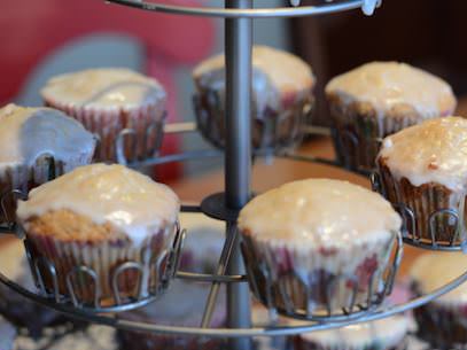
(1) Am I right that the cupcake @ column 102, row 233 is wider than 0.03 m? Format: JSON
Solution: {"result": true}
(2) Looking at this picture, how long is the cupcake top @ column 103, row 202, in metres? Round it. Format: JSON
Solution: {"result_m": 0.07}
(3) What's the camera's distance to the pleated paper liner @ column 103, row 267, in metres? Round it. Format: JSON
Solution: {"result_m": 0.58}
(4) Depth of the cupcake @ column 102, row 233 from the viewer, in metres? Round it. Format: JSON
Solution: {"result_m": 0.57}
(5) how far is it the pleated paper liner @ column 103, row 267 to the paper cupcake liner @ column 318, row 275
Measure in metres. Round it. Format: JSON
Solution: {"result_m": 0.09}
